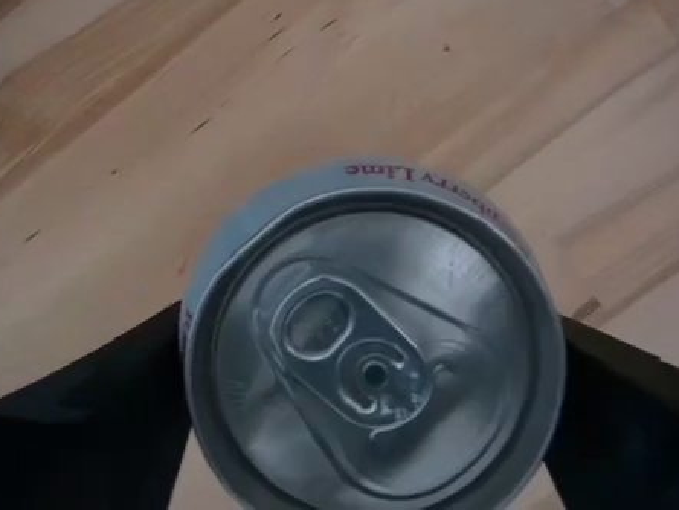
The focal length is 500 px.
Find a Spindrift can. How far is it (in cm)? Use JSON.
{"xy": [371, 336], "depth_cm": 7.9}
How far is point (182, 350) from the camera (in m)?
0.083
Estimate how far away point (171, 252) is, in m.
0.182
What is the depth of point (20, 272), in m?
0.181
